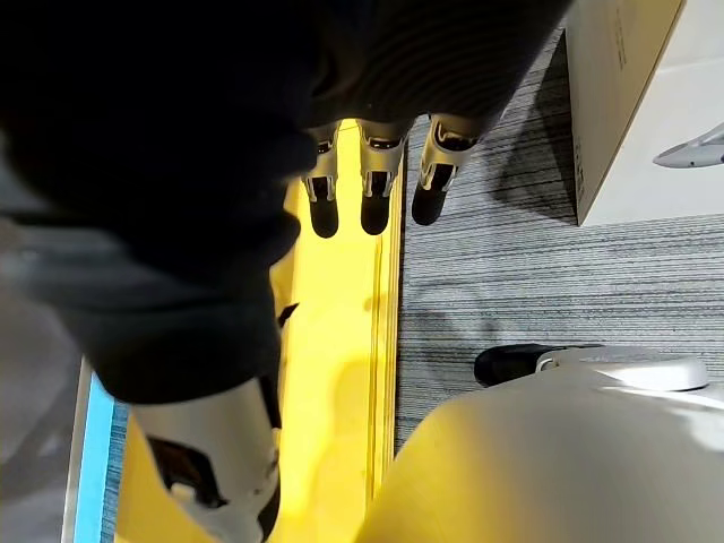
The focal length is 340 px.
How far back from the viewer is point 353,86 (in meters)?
0.065

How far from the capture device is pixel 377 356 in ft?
1.550

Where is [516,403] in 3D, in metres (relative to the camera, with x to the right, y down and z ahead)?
(0.054, 0.040, 0.113)

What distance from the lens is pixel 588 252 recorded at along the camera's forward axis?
50.7cm

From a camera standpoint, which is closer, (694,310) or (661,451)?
(661,451)

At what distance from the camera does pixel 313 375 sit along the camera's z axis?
48.0cm

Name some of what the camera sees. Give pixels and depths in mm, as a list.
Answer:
- white box [644,102]: 261 mm

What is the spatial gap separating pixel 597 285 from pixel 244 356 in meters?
0.577

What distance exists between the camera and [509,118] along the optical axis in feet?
1.858

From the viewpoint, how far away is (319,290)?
0.498 metres

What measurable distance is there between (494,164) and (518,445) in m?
0.570

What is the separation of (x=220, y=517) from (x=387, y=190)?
12.7 cm

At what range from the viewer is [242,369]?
0.221 feet

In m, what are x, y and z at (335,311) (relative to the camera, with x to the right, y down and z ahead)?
(-0.024, 0.040, 0.483)

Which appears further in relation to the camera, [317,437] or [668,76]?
[317,437]

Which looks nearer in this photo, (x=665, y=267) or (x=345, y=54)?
(x=345, y=54)

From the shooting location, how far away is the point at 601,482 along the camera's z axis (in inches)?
3.42

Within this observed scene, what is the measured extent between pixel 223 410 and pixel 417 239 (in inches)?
23.09
